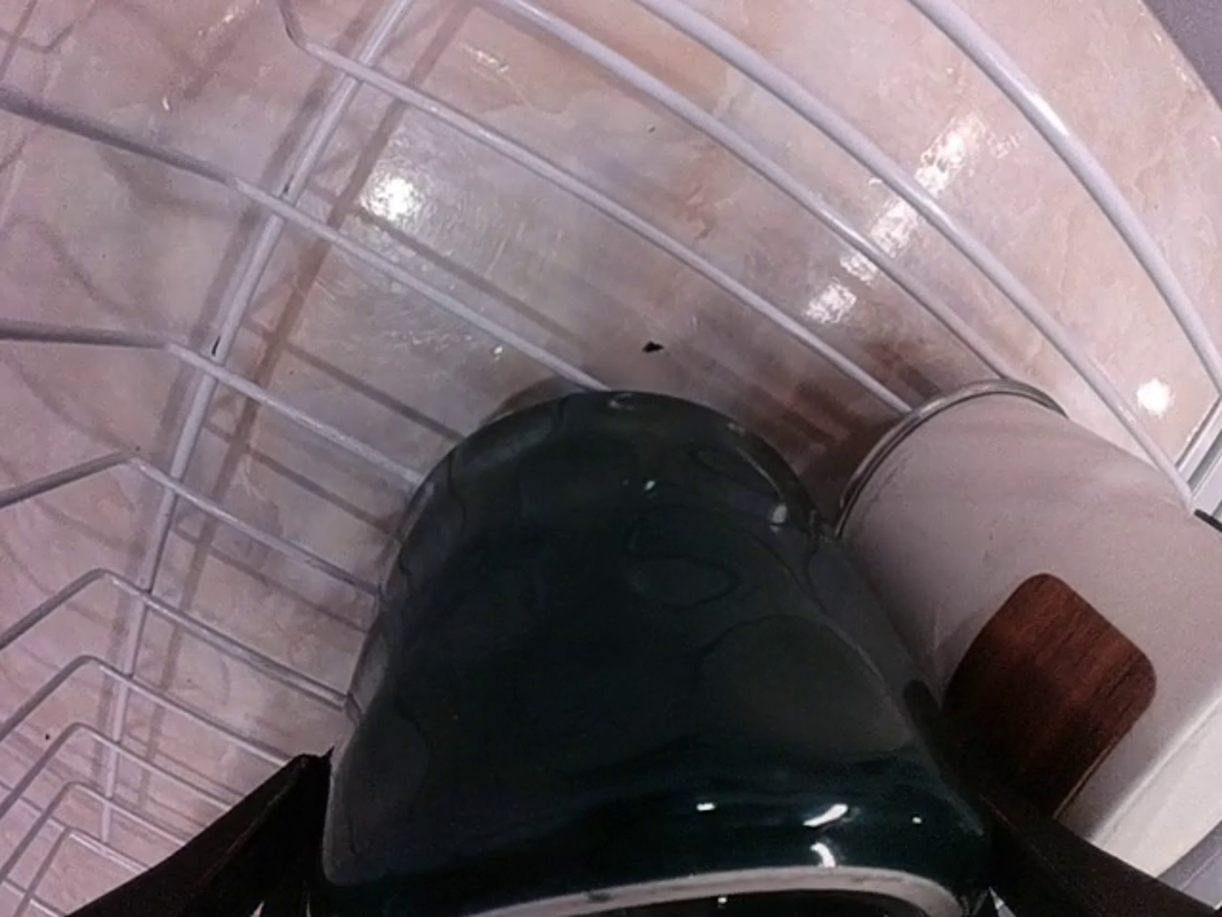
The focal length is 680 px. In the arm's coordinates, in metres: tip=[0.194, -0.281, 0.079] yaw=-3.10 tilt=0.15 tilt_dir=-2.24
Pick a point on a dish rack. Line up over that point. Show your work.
Dish rack: at (1186, 478)
Spot straight below the gripper: (589, 569)
Offset right in the picture ≈ 0.208 m
Offset up in the picture ≈ 0.008 m
Picture right, in the arm's axes = (cos(yaw), sin(yaw)) = (cos(-3.10), sin(-3.10)) = (-0.999, -0.042)
Picture up, in the arm's axes = (-sin(yaw), cos(yaw)) = (0.042, -0.999)
Move = offset right * picture right + offset up * picture up = 0.208 * (-0.999, -0.042) + 0.008 * (0.042, -0.999) = (-0.207, -0.017) m
New position = tip + move = (0.194, -0.281) + (-0.207, -0.017) = (-0.013, -0.298) m
Length of the move = sqrt((-0.207)^2 + (-0.017)^2) = 0.208 m
Lined up to begin with (within 0.02 m)? 0.208 >= 0.02, so no
